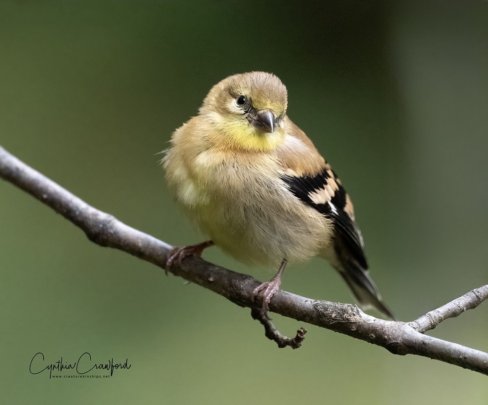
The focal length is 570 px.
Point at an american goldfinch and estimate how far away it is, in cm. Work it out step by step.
Position in the image: (264, 187)
Edges: (200, 109), (389, 317)
Apparent size = √((389 − 200)² + (317 − 109)²) = 281 px
Actual size ≈ 9.3 cm
Distance from the camera = focal length × actual size ÷ apparent size = 570 × 9.3 ÷ 281 = 18.9 cm
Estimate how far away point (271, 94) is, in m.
0.18
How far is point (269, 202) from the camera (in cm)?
18.3
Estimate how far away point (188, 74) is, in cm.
24.2
